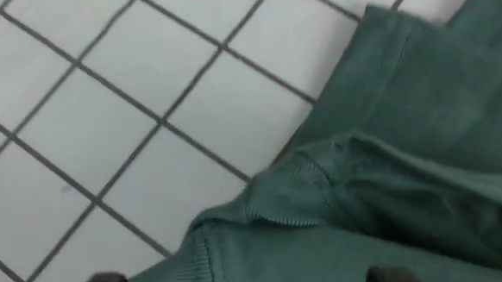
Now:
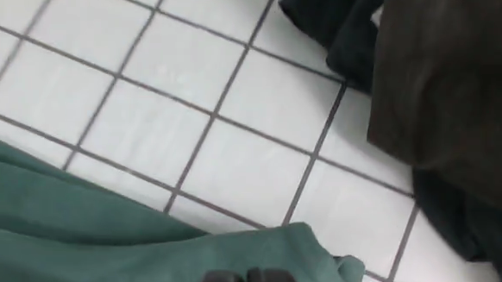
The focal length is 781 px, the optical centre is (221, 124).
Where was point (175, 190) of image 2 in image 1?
out of view
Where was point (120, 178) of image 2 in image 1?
out of view
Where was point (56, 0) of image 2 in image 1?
out of view
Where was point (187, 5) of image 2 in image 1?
out of view
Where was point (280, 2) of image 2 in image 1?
out of view
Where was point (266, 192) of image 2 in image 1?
out of view
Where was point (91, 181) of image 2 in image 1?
out of view
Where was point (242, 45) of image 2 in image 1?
out of view
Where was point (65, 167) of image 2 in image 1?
out of view
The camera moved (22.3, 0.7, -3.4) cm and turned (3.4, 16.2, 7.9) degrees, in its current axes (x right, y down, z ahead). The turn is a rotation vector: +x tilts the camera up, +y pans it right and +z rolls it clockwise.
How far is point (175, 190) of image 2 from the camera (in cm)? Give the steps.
Same point in image 1: out of view, so can't triangulate
Depth by eye ≈ 32.4 cm
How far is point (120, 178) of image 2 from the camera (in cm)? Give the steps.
Same point in image 1: out of view, so can't triangulate
Depth by eye ≈ 32.6 cm
